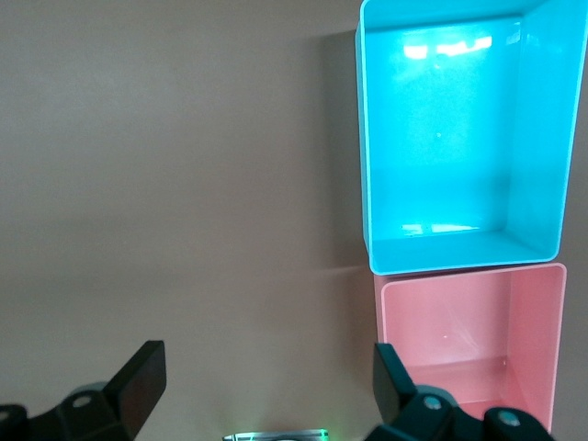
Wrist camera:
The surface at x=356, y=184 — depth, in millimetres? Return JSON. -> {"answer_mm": 517}
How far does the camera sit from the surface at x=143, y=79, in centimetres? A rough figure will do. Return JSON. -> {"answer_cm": 48}
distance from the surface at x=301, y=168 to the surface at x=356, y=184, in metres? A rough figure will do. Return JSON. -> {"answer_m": 0.08}
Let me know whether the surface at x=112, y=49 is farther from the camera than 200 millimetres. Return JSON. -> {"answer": true}
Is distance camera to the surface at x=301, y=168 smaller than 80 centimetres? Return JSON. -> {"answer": true}
